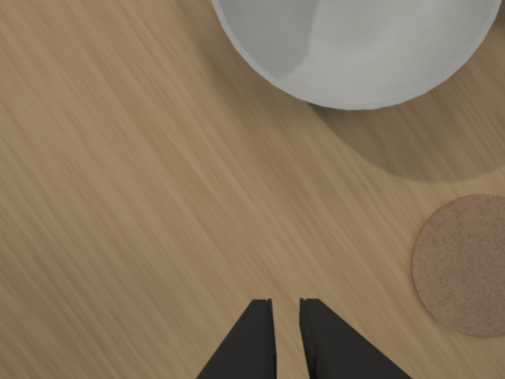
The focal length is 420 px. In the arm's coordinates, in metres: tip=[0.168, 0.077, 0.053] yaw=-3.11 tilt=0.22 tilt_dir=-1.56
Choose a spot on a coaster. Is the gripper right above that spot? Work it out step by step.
Coaster: at (463, 264)
Where the gripper would land: (268, 244)
Offset right in the picture ≈ 0.116 m
Offset up in the picture ≈ -0.013 m
Picture right, in the arm's axes = (cos(yaw), sin(yaw)) = (cos(-3.11), sin(-3.11)) = (-1.000, -0.032)
Picture up, in the arm's axes = (-sin(yaw), cos(yaw)) = (0.032, -1.000)
Move = offset right × picture right + offset up × picture up = 0.116 × (-1.000, -0.032) + (-0.013) × (0.032, -1.000) = (-0.116, 0.009) m
Target = tip + move = (0.168, 0.077) + (-0.116, 0.009) = (0.052, 0.086) m
Distance to move = √((-0.116)² + 0.009²) = 0.116 m
Lined up (within 0.02 m)? 0.116 ≥ 0.02, so no
